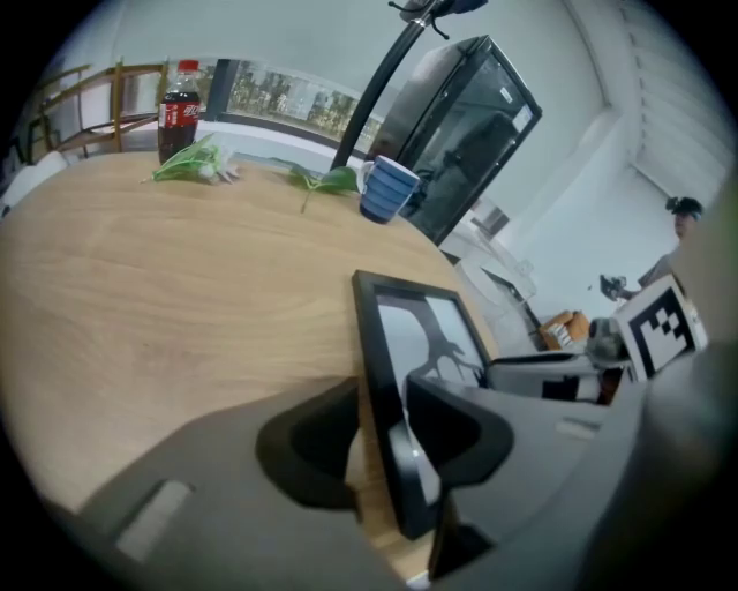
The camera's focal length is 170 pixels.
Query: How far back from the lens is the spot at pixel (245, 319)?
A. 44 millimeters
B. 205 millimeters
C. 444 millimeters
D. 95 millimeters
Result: D
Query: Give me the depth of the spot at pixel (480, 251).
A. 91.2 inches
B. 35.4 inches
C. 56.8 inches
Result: C
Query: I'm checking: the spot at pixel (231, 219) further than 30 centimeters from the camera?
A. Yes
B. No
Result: B
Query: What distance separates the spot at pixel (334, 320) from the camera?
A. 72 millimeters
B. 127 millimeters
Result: B
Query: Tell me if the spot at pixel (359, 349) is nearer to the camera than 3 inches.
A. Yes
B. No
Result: B
